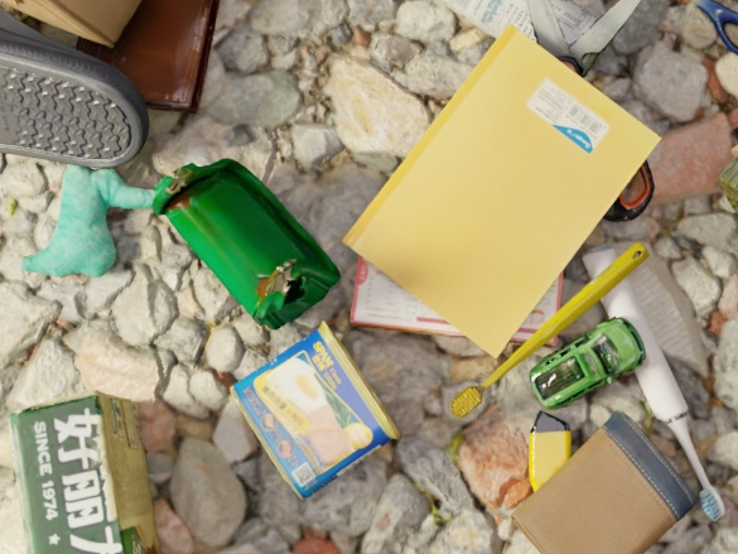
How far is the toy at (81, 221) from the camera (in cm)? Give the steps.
Edges: (109, 168), (58, 277)
Real size ≈ 9.0 cm
Size in pixels = √((109 - 58)² + (277 - 168)²) = 120 px
Focal length ≈ 1160 px
Depth = focal length · real size / size in pixels = 1160 · 9.0 / 120 = 87.0 cm
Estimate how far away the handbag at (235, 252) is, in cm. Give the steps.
Edges: (179, 168), (310, 308)
Real size ≈ 13.7 cm
Size in pixels = √((310 - 179)² + (308 - 168)²) = 192 px
Depth = focal length · real size / size in pixels = 1160 · 13.7 / 192 = 82.8 cm
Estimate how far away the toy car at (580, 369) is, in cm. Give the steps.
Edges: (534, 391), (639, 335)
Real size ≈ 8.9 cm
Size in pixels = √((639 - 534)² + (391 - 335)²) = 119 px
Depth = focal length · real size / size in pixels = 1160 · 8.9 / 119 = 86.8 cm
